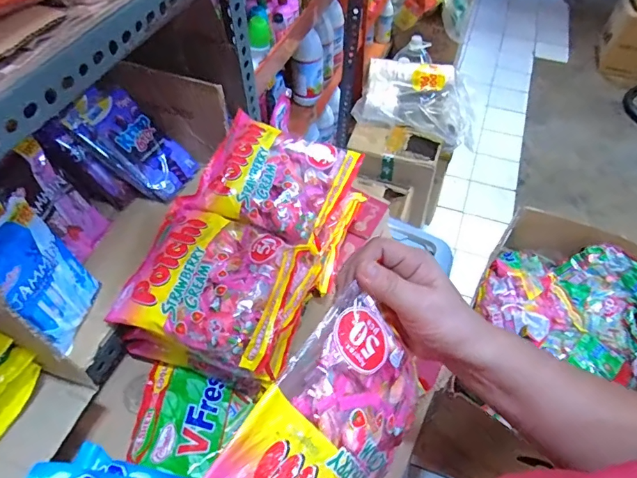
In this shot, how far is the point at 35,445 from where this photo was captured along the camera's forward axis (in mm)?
413

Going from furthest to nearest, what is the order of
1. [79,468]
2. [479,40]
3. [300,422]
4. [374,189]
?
[479,40] → [374,189] → [79,468] → [300,422]

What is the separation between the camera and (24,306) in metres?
0.407

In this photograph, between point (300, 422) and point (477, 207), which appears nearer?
point (300, 422)

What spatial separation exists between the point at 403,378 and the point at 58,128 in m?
0.489

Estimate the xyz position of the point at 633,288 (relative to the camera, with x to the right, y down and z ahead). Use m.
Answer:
(0.605, 0.094, 0.806)

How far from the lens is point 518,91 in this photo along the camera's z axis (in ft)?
7.393

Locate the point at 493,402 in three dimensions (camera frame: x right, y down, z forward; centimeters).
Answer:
(14.1, 13.1, 34.2)

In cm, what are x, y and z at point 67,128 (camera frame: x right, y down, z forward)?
(-30.2, -13.3, 53.4)

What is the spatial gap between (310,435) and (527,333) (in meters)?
0.618

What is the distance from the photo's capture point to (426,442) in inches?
33.40

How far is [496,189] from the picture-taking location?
1855 mm

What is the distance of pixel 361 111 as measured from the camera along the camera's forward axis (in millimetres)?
1402

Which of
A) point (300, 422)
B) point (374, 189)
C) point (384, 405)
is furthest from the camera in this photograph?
point (374, 189)

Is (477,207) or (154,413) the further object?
(477,207)

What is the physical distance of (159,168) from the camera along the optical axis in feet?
1.939

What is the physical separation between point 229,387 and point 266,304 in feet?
0.452

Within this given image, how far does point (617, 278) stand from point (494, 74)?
1.912 meters

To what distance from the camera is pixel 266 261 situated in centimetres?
47.2

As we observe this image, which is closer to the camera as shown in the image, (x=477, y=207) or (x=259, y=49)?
(x=259, y=49)

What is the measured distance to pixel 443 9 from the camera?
67.64 inches

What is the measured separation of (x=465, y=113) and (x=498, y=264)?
2.439 ft

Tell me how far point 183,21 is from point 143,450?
0.531 meters
